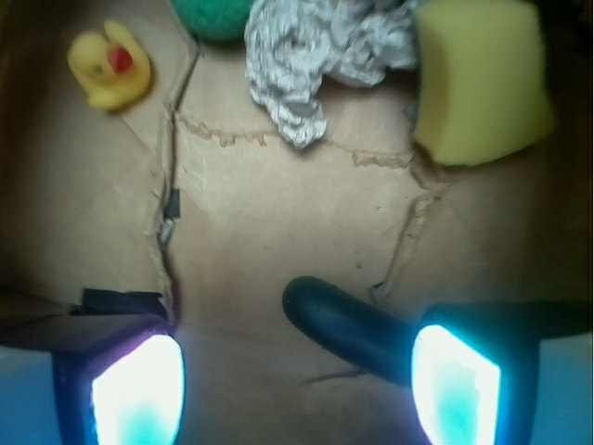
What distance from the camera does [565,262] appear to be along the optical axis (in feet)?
0.376

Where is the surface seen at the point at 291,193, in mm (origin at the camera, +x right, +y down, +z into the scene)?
(4, -15, 133)

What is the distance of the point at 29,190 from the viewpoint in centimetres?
14.1

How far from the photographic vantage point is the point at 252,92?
12.1 cm

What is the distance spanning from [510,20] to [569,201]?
8.2 cm

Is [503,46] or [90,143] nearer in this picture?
[503,46]

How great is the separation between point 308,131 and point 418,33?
46 mm

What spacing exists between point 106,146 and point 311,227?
100mm

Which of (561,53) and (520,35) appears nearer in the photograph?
(520,35)

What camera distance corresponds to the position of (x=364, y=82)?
111mm

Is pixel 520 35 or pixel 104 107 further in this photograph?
pixel 104 107

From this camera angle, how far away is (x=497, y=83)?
8.1 centimetres

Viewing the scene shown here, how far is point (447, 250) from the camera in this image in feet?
0.418

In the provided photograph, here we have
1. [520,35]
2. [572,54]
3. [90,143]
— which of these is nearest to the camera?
[520,35]

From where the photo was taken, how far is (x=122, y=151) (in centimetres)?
13.5

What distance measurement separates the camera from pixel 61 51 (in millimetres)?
134

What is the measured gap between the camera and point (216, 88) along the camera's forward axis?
0.428ft

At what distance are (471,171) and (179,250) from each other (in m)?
0.130

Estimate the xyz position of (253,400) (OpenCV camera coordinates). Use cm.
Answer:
(-1.3, 8.1, 14.0)

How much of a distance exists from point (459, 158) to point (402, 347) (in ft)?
0.227

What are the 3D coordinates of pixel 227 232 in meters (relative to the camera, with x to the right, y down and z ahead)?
(-0.024, 0.002, 0.136)

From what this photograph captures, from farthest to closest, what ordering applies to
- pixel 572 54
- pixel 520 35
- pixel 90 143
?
pixel 90 143 → pixel 572 54 → pixel 520 35

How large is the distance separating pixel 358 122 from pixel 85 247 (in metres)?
0.136
